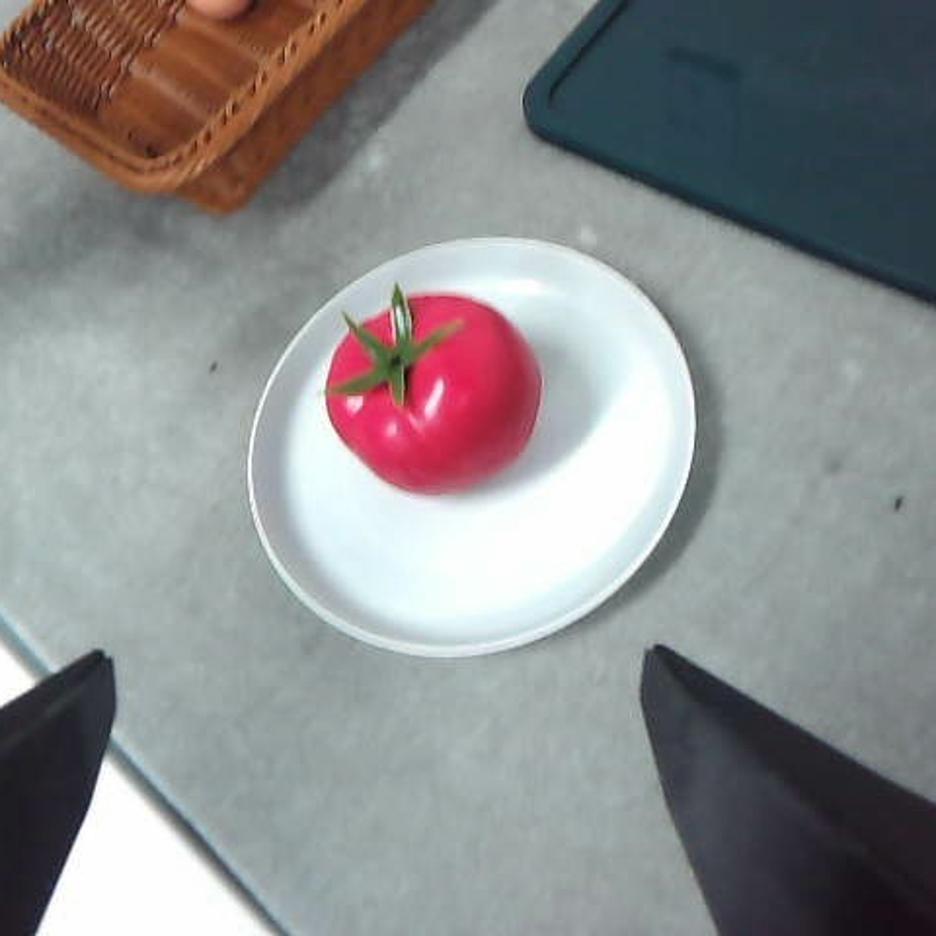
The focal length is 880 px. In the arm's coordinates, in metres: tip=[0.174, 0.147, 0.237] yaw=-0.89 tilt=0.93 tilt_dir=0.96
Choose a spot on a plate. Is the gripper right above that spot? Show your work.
Plate: pixel (558, 529)
Where the gripper would land: (590, 842)
Error right in the picture: about 0.002 m
Error up in the picture: about 0.112 m
Picture right, in the arm's axes = (cos(yaw), sin(yaw)) = (cos(-0.89), sin(-0.89)) = (0.629, -0.777)
Picture up, in the arm's axes = (-sin(yaw), cos(yaw)) = (0.777, 0.629)
Move = error right * picture right + error up * picture up = 0.002 * (0.629, -0.777) + 0.112 * (0.777, 0.629) = (0.088, 0.069) m
Target = tip + move = (0.174, 0.147) + (0.088, 0.069) = (0.262, 0.216) m
Distance to move = sqrt(0.088^2 + 0.069^2) = 0.112 m
Lined up (within 0.02 m)? 0.112 >= 0.02, so no
